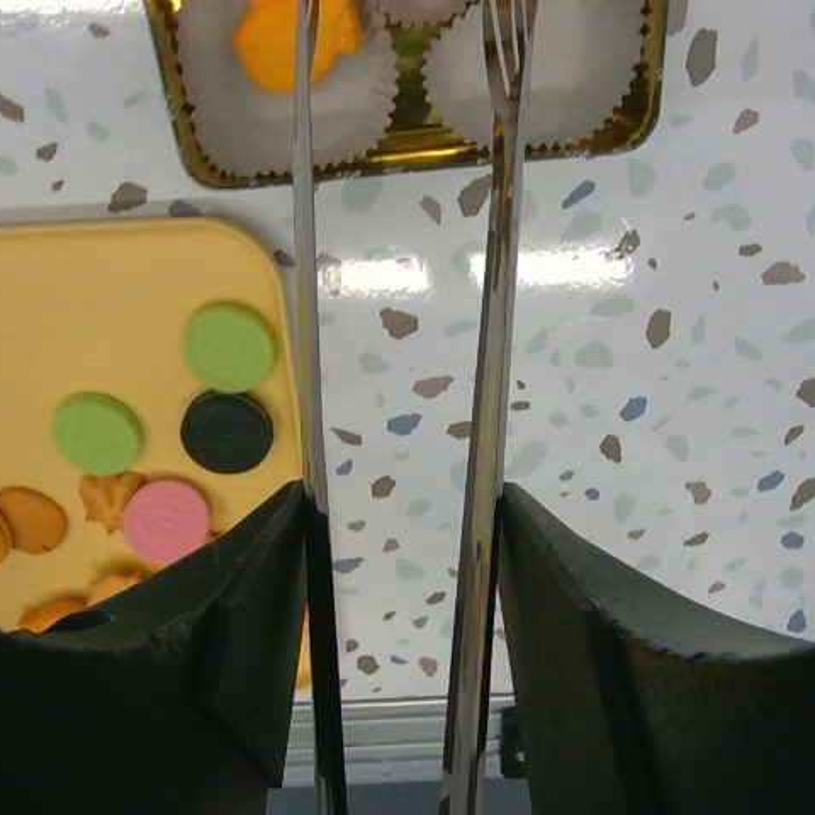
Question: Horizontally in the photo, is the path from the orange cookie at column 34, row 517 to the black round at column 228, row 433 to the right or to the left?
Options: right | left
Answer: right

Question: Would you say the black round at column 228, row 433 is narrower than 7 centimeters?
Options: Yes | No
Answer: Yes

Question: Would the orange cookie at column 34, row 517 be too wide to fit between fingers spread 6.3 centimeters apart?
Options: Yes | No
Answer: No

